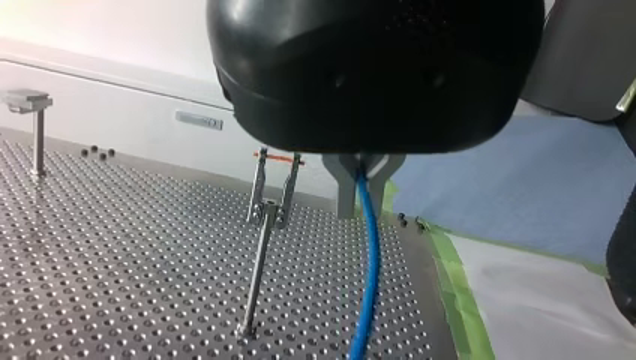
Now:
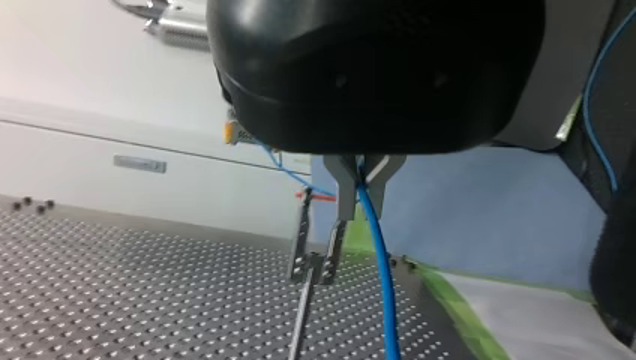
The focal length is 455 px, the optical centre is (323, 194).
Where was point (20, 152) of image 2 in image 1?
[100, 106]
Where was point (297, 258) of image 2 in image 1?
[254, 204]
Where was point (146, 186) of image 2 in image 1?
[204, 141]
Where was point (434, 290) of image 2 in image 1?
[433, 249]
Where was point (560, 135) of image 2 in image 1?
[619, 107]
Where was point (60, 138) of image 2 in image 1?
[133, 95]
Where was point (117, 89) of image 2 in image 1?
[185, 50]
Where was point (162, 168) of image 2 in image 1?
[219, 126]
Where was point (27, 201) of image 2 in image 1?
[94, 149]
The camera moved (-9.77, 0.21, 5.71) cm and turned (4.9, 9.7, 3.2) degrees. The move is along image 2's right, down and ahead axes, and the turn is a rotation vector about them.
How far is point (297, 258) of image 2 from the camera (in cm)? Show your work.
Same point in image 1: (254, 204)
Lens distortion: small
With the camera's turn undone = (254, 204) rotated by (-4.9, -9.7, -3.2) degrees = (173, 251)
Shift in x = 173 - 297 = -124 px
Pixels from centre = 173 - 323 = -150 px
Depth = (focal length * move right - pixels from centre * move ahead) / shift = (455 * (-9.77) - (-150) * 5.71) / (-124) = (-4445.35 - (-856.5)) / (-124) = -3588.85 / (-124) = 28.9 cm
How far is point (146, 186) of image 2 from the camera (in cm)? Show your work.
Same point in image 1: (204, 141)
Lens distortion: small
With the camera's turn undone = (204, 141) rotated by (-4.9, -9.7, -3.2) degrees = (116, 187)
Shift in x = 116 - 146 = -30 px
Pixels from centre = 116 - 323 = -207 px
Depth = (focal length * move right - pixels from centre * move ahead) / shift = (455 * (-9.77) - (-207) * 5.71) / (-30) = (-4445.35 - (-1181.97)) / (-30) = -3263.38 / (-30) = 108.8 cm
